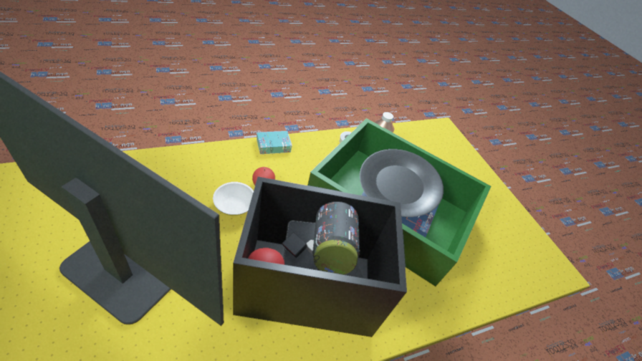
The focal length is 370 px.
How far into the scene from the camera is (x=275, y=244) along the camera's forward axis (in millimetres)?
905

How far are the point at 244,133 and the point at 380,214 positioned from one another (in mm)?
1582

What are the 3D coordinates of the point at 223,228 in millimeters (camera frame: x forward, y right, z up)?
(914, -239, -117)

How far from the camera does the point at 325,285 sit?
0.646 m

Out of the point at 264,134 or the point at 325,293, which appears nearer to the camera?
the point at 325,293

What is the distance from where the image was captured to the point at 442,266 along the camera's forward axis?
855 mm

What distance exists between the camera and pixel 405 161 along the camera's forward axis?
3.397ft

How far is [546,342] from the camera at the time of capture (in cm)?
165.5

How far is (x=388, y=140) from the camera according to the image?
3.608 ft

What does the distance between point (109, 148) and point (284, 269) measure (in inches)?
12.60

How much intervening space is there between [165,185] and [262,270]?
24.7 centimetres

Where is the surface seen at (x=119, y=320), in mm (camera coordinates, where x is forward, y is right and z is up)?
(724, -394, -273)

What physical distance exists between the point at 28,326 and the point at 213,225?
0.541 meters

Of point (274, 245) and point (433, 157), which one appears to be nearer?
point (274, 245)

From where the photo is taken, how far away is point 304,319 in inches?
29.88

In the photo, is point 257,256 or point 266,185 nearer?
point 257,256

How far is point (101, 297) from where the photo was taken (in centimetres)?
74.5
